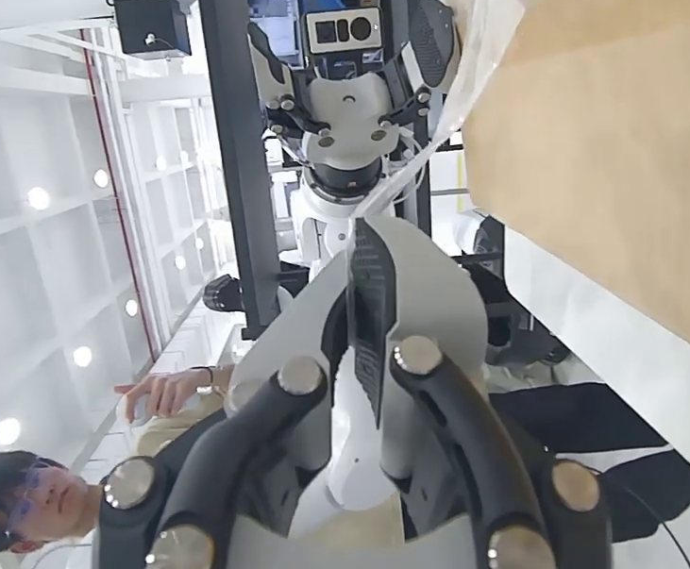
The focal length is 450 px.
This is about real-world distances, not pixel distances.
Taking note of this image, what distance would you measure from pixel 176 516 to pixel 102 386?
5.743 meters

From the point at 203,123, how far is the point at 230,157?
529.8 centimetres

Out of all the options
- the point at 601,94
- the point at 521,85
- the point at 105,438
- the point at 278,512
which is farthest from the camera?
the point at 105,438

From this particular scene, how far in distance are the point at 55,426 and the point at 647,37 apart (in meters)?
5.611

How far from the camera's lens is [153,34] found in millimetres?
3231

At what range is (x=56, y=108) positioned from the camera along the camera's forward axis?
4.382m

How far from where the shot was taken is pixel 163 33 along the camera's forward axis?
3.227 meters

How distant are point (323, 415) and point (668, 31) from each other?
5.05 inches

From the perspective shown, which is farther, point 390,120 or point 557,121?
point 390,120

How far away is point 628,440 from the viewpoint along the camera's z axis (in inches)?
40.20

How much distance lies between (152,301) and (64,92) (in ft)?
7.991

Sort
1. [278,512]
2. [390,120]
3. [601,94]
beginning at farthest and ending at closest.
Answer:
[390,120] > [601,94] > [278,512]

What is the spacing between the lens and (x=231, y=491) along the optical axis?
0.227ft

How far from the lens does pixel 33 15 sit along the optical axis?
119.68 inches

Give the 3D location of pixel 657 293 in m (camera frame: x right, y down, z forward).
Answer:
(0.095, 0.004, 0.133)

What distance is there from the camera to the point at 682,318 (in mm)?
124

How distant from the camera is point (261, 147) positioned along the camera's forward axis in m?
0.939

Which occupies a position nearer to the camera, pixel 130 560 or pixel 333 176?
pixel 130 560

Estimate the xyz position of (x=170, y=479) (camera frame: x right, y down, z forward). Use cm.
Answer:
(-2.7, 3.0, 7.6)

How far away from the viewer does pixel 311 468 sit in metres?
0.088

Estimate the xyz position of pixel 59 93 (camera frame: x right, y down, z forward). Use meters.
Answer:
(-2.828, -1.839, 4.331)

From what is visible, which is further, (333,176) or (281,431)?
(333,176)

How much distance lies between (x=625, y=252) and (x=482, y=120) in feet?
0.498
